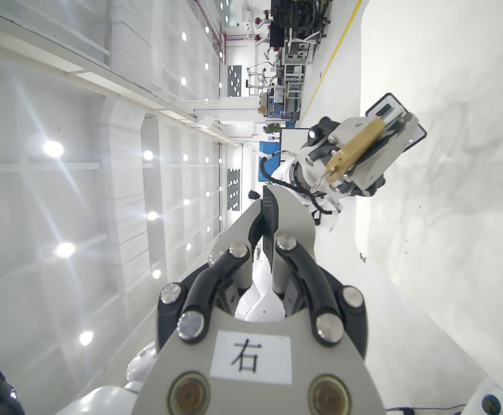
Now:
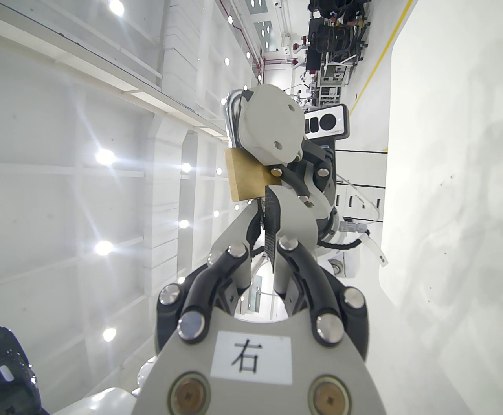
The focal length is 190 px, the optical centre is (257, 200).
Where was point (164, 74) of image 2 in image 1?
[112, 50]
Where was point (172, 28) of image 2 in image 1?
out of view
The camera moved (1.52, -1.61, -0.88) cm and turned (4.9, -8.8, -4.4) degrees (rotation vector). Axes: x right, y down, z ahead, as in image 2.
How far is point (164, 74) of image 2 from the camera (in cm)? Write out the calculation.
In image 1: (112, 50)
Lens distortion: too large to triangulate
Estimated depth ≈ 361.9 cm
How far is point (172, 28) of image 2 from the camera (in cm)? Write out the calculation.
In image 1: out of view, so can't triangulate
Estimated depth ≈ 361.4 cm
